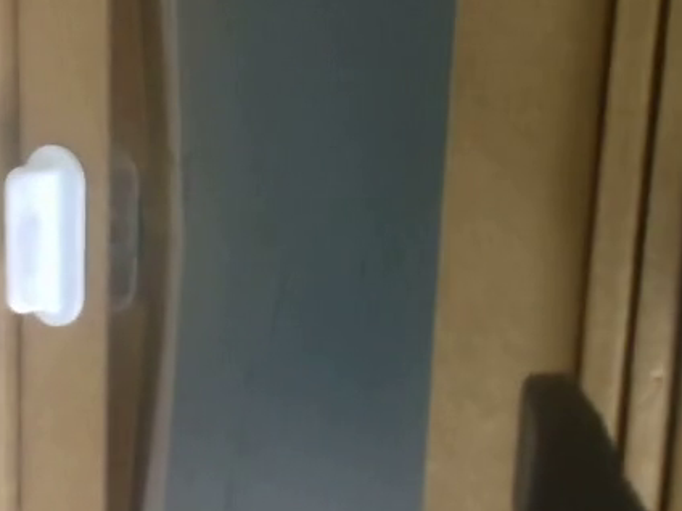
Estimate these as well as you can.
Q1. Is the point at x=4, y=498 farther from the camera than the point at x=417, y=317? Reply YES or NO.
A1. YES

Q2. Compare the point at x=576, y=441 with the point at x=41, y=429: which one is closer to the camera?
A2. the point at x=576, y=441

Q3. what is distance of the point at x=168, y=76 to the camera
A3. roughly 20.3 cm

Q4. what is distance of the point at x=105, y=280 to the camera
A4. roughly 21.6 cm

Q5. Find the depth of the point at x=624, y=87.
A5. roughly 15.8 cm

Q6. Estimate the distance that separates the point at x=105, y=280 and the point at x=41, y=429.
A6. roughly 4.3 cm

